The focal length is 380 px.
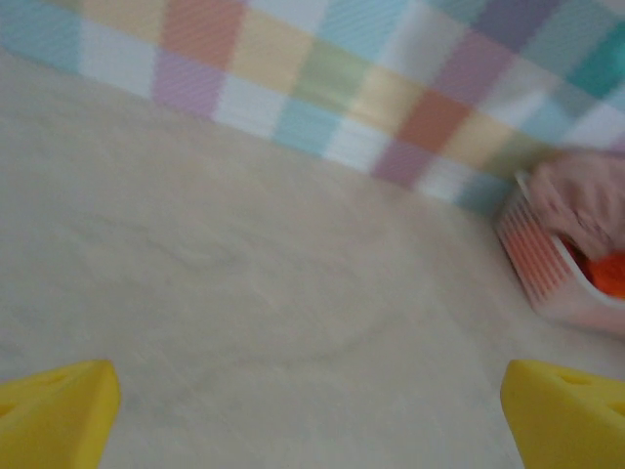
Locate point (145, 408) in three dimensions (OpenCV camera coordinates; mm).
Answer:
(-122, 131, 287)

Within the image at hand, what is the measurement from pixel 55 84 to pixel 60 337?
337mm

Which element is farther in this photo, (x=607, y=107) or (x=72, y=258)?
(x=607, y=107)

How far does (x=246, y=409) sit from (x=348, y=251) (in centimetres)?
24.3

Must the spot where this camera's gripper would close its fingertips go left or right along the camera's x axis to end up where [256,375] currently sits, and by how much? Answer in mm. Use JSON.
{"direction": "left", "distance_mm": 46}

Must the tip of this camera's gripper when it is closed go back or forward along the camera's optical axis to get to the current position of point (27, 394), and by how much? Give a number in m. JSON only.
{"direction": "back", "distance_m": 0.020}

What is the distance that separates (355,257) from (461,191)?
304 mm

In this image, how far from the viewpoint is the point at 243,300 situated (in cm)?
38.5

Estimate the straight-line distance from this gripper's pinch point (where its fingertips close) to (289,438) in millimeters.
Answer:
263

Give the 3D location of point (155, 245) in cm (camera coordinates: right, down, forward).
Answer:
(-15.1, 1.0, 38.2)

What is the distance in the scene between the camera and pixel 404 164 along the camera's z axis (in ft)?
2.083

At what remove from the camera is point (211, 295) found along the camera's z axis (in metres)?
0.373

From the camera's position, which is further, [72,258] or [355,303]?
[355,303]

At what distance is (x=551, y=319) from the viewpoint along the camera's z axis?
1.934ft

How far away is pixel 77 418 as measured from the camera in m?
0.078

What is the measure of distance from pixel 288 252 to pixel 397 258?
170mm

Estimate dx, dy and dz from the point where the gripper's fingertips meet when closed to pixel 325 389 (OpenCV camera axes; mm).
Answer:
(17, 110, 268)

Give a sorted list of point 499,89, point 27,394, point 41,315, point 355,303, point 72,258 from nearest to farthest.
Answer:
point 27,394
point 41,315
point 72,258
point 355,303
point 499,89

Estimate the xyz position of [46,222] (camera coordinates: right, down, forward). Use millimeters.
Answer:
(-239, -12, 348)

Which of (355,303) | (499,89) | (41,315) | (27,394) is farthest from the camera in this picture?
(499,89)

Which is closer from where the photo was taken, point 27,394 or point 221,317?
point 27,394

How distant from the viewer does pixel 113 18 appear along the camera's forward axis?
0.449 metres

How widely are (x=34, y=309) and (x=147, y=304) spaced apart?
0.275ft

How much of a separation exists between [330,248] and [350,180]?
165 millimetres

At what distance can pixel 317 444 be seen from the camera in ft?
1.068

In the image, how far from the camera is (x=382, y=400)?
14.97 inches

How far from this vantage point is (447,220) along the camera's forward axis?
662 mm
